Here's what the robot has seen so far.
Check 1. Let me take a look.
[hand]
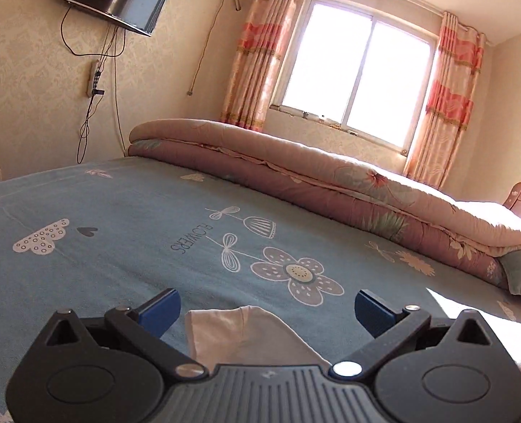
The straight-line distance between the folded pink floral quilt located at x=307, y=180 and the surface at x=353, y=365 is 90.4 cm.
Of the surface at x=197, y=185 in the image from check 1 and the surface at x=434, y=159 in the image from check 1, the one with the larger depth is the surface at x=434, y=159 in the image from check 1.
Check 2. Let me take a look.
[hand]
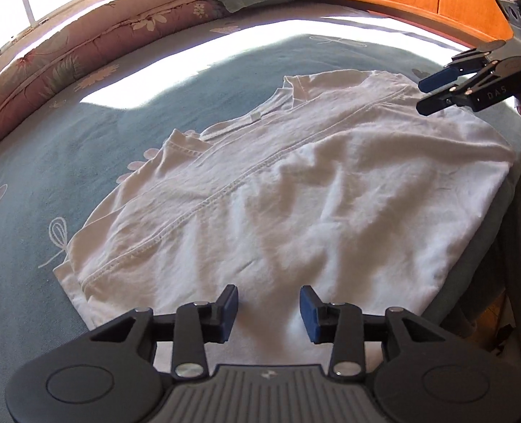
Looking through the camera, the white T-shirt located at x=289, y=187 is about 22.2 cm away.
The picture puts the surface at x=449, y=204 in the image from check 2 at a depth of 20.2 cm.
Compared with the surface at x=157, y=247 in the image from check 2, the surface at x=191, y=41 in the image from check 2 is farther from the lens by 40.5 cm.
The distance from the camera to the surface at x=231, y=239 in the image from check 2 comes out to 19.9 cm.
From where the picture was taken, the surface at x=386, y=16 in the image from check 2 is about 67.0 cm away.
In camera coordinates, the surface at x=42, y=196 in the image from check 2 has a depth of 29.3 cm.
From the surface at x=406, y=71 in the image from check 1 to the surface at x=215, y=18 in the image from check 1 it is 190.7 cm.
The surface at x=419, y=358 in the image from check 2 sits 5.3 cm from the camera.
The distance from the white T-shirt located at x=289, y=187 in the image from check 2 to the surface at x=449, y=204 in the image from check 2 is 15.0 cm.
